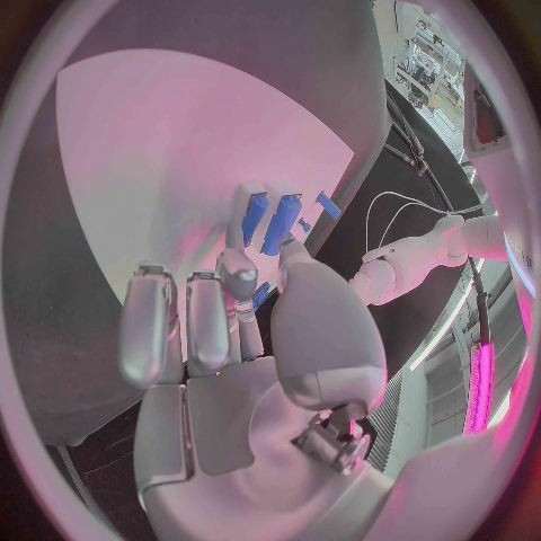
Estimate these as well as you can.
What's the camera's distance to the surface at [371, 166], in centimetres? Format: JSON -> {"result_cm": 47.3}
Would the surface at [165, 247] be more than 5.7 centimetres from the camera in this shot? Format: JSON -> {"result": true}
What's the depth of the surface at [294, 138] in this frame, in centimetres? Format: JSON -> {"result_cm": 11.8}
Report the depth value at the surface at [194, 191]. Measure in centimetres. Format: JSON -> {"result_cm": 8.7}
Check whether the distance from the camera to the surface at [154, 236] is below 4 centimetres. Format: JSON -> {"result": false}
